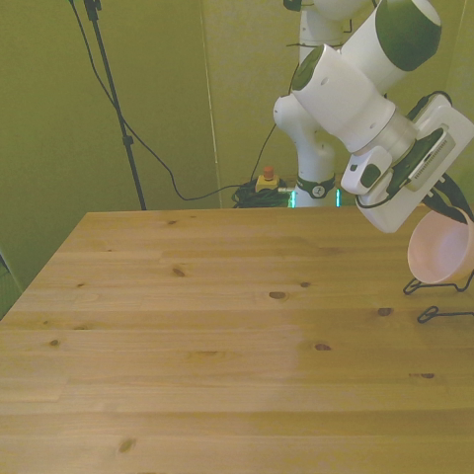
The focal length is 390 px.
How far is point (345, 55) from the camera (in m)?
0.55
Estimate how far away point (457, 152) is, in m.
0.56
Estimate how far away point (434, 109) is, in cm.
54.4
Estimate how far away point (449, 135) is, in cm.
55.3
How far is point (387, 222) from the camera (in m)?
0.57
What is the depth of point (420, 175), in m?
0.56
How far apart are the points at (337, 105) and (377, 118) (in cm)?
5.7
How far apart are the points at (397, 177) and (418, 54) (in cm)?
15.9
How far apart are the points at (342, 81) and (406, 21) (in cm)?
10.5
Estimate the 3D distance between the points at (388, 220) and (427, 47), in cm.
23.0
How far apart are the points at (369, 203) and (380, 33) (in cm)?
22.2
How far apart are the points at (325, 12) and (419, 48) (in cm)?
27.7
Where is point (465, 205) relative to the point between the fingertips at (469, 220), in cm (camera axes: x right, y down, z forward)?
-1.6, -2.1, -1.8
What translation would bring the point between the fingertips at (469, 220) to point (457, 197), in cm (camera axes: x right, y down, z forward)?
-3.0, -3.4, -2.3
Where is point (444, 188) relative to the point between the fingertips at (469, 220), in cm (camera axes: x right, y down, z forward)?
-5.2, -4.7, -2.8
